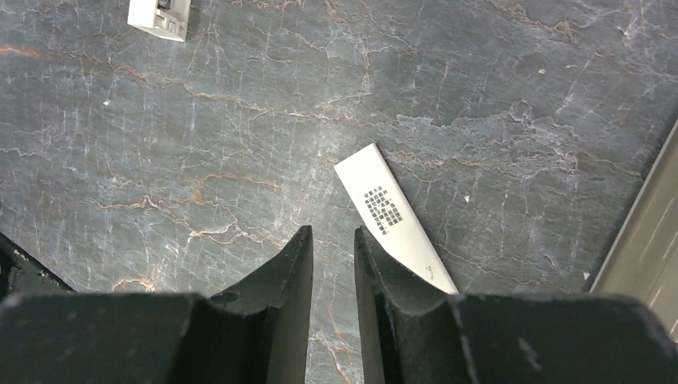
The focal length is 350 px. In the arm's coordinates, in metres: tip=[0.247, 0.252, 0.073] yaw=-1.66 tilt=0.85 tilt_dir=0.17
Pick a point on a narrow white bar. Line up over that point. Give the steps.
Narrow white bar: pixel (365, 176)
Where the gripper would land: (363, 213)
Gap right in the image ≈ 0.002 m
Gap up in the image ≈ 0.023 m
Image right, in the arm's axes = (cos(yaw), sin(yaw)) = (cos(-1.66), sin(-1.66)) = (-0.089, -0.996)
Image up, in the arm's axes = (-sin(yaw), cos(yaw)) = (0.996, -0.089)
Move = gap right × image right + gap up × image up = 0.002 × (-0.089, -0.996) + 0.023 × (0.996, -0.089) = (0.023, -0.004) m
Target = tip + move = (0.247, 0.252) + (0.023, -0.004) = (0.270, 0.248) m
Distance to move = √(0.023² + (-0.004)²) = 0.023 m
Already lined up (within 0.02 m)? 0.023 ≥ 0.02, so no
